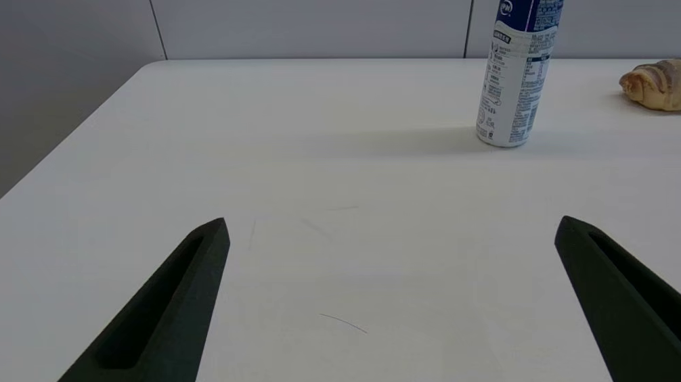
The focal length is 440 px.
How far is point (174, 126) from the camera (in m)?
0.435
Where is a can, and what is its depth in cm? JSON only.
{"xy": [513, 112], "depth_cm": 37.3}
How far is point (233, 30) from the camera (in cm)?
55.8
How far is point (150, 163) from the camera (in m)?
0.380
